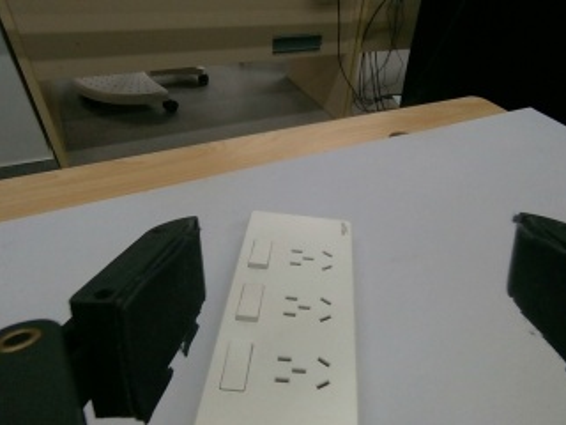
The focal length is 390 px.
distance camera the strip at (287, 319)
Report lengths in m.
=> About 0.247 m from the camera.
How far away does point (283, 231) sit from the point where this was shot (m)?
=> Around 0.309 m.
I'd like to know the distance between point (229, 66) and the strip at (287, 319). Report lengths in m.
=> About 2.201 m.
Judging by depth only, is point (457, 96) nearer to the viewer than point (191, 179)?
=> No.
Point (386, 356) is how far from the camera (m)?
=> It's roughly 0.256 m from the lens.
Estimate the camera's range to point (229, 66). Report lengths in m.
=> Roughly 2.229 m from the viewpoint.
